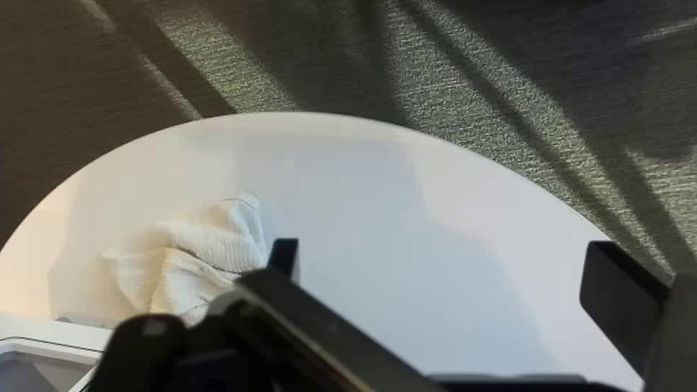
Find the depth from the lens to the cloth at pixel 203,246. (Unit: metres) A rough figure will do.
Depth: 0.55 metres.
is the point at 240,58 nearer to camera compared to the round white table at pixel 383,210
no
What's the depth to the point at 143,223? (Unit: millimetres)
Close to 607 millimetres.
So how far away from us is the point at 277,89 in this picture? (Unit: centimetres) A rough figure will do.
The depth is 130 centimetres.
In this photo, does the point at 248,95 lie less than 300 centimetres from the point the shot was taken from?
yes
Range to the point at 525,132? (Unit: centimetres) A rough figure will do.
Maybe 121 centimetres.
